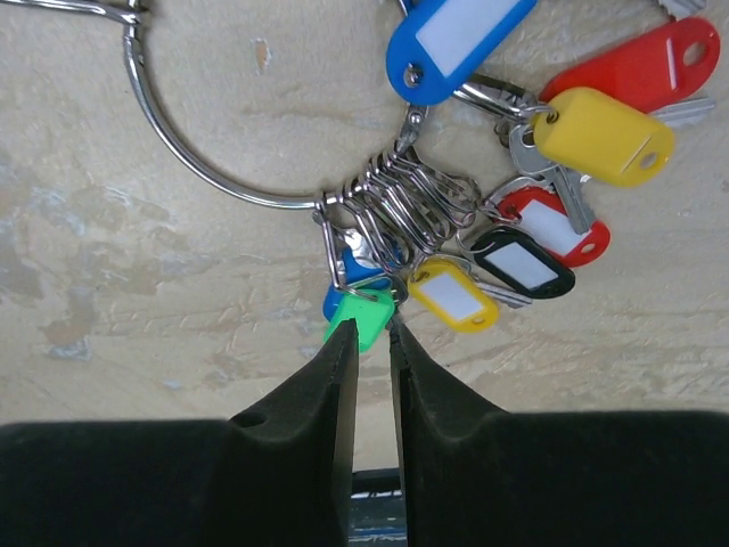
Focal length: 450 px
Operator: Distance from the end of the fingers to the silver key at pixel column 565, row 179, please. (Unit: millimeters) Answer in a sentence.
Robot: The silver key at pixel column 565, row 179 lies roughly 82 mm from the fingertips.
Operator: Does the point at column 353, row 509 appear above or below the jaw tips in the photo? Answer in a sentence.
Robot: In the photo, the point at column 353, row 509 is below the jaw tips.
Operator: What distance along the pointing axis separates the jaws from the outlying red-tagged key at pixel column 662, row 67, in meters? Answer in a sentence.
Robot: In the pointing direction, the distance still to close between the jaws and the outlying red-tagged key at pixel column 662, row 67 is 0.038 m.
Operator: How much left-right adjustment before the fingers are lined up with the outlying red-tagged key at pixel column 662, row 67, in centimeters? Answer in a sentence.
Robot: Measured sideways from the fingers, the position of the outlying red-tagged key at pixel column 662, row 67 is 8.0 cm right.
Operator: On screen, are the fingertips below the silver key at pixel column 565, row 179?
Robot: Yes.
